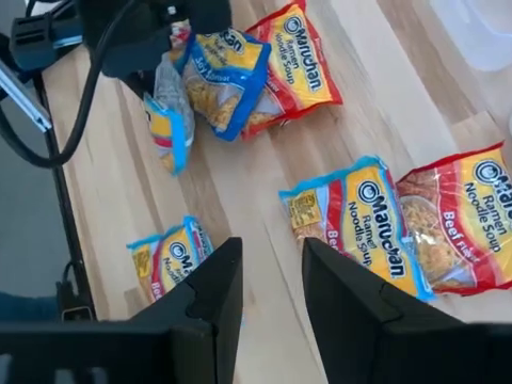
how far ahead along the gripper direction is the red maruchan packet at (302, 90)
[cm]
30.0 cm.

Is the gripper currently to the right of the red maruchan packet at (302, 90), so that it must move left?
No.

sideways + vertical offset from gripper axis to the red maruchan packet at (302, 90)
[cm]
5.6 cm right, 2.9 cm up.

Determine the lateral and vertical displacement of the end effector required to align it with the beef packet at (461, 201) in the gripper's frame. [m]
0.192 m right, 0.062 m down.

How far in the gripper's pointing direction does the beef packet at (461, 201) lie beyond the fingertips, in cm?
19.8 cm.

